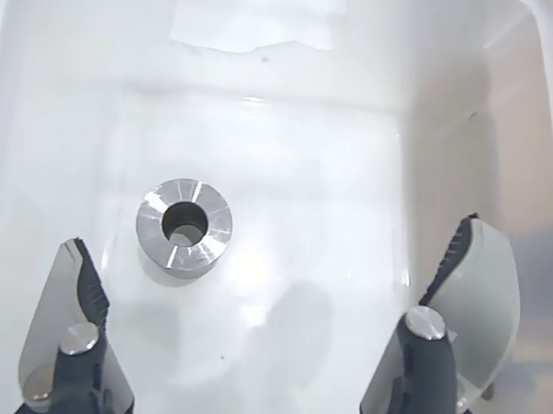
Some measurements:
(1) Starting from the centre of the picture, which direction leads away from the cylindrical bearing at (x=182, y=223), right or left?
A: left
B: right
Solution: B
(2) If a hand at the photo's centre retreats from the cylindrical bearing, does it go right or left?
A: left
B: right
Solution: B
